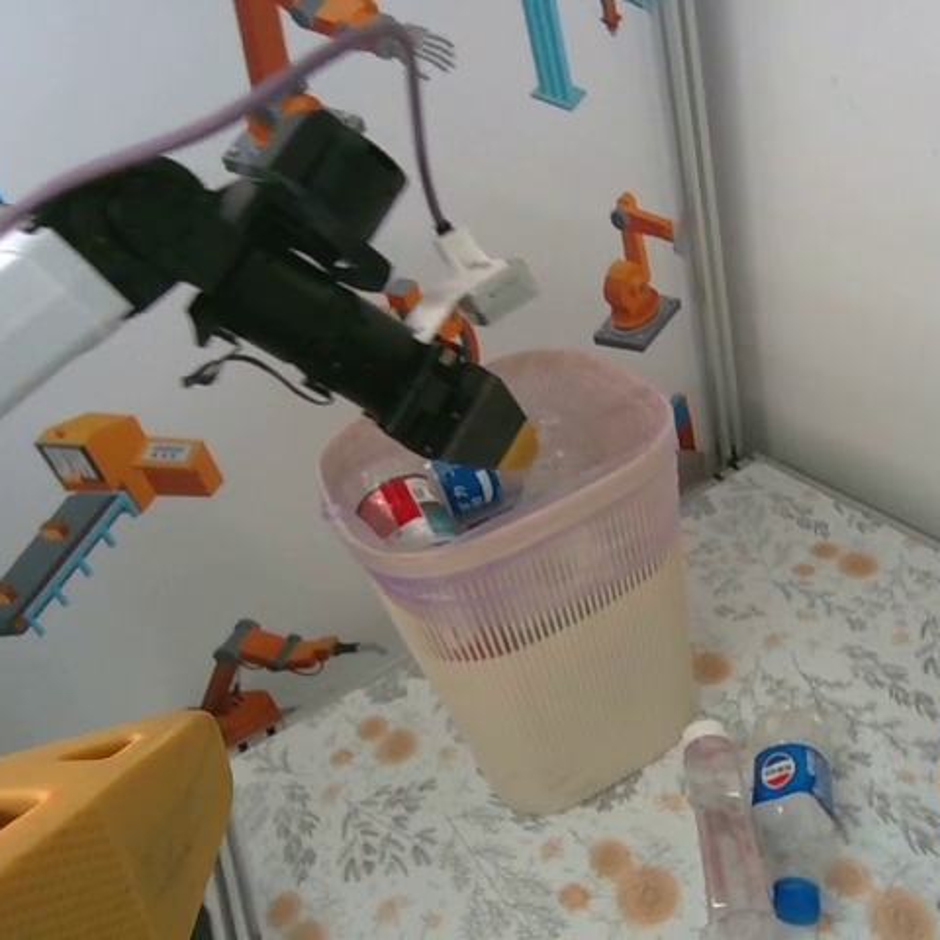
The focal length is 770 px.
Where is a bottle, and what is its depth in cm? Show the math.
Pixel: (796, 817)
Endpoints: (755, 820), (833, 813)
Span in the image = √((833 - 755)² + (820 - 813)²) = 78 px
True span ≈ 5.5 cm
Distance from the camera = focal length · true span / span in the image = 770 · 5.5 / 78 = 54.3 cm
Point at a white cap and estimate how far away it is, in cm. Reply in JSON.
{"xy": [704, 729], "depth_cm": 61.3}
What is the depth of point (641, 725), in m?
0.623
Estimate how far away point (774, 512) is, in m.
0.909
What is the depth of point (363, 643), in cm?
88.7
